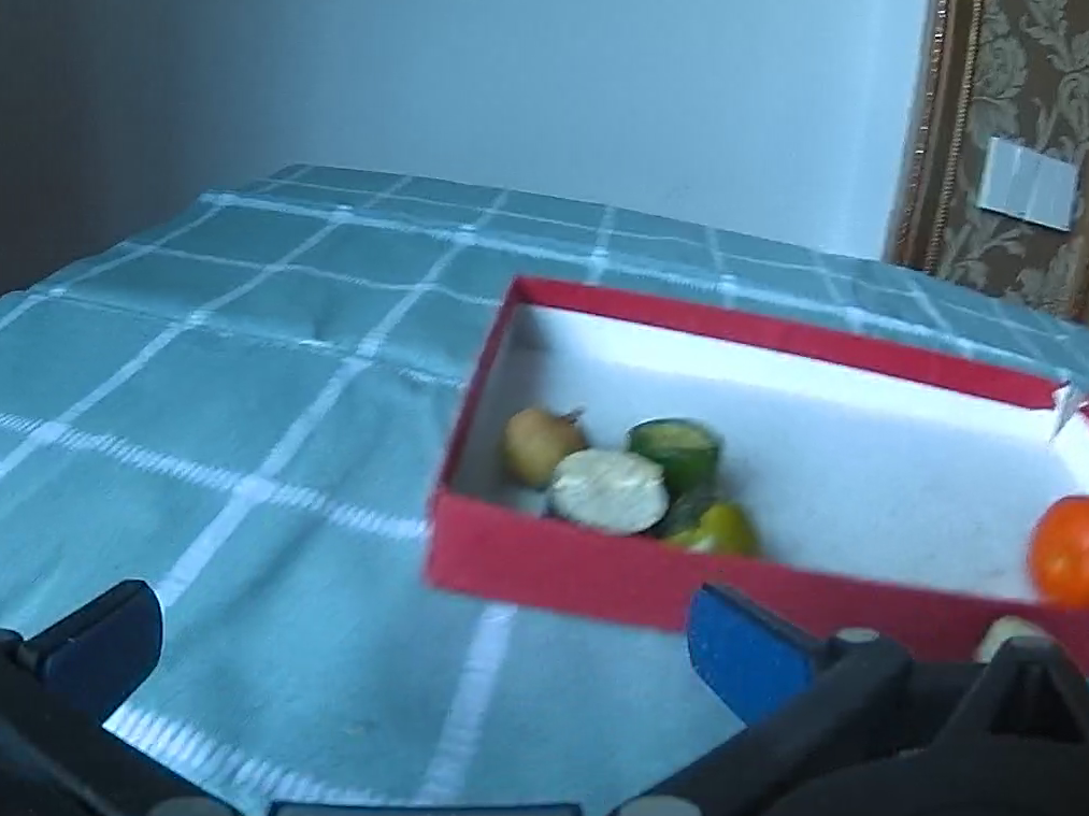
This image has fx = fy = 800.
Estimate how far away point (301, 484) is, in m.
0.27
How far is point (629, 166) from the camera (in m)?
0.85
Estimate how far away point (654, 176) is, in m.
0.86
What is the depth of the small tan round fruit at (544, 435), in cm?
27.3
